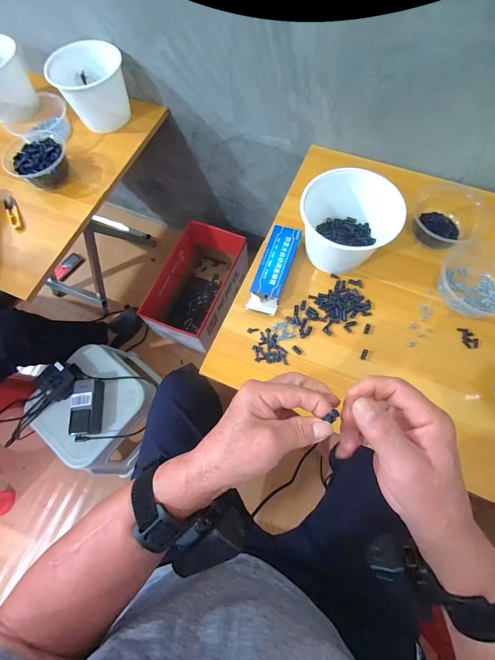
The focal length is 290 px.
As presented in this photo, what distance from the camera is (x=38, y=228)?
2.185 ft

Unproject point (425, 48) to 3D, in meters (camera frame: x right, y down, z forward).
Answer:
(0.290, -0.460, 0.472)

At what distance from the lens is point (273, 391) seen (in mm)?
249

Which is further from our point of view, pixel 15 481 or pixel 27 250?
pixel 15 481

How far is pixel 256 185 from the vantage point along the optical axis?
33.72 inches

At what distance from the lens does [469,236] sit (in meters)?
0.56

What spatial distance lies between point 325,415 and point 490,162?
0.65 meters

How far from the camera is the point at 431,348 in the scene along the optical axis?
501 mm

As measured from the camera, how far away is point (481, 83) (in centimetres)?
47.6

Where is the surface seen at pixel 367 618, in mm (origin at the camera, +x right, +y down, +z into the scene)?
(160, 385, 384)

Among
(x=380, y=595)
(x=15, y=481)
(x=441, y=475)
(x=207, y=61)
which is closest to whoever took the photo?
(x=441, y=475)

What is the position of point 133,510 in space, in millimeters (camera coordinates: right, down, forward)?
(-96, 152, 242)

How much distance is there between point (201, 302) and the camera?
1.12 metres

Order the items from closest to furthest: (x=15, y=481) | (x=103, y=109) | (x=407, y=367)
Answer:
(x=407, y=367), (x=103, y=109), (x=15, y=481)

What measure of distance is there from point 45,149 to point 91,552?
2.649ft

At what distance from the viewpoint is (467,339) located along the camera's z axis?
1.648ft

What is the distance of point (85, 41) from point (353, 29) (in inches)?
24.35

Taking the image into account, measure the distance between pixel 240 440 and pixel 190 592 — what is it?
197mm

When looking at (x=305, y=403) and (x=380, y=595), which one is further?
(x=380, y=595)

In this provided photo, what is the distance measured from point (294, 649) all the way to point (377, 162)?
0.78 metres

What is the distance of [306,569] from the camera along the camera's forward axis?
0.44m

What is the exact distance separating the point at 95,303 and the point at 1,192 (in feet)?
1.81

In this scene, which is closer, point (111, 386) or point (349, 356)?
point (349, 356)
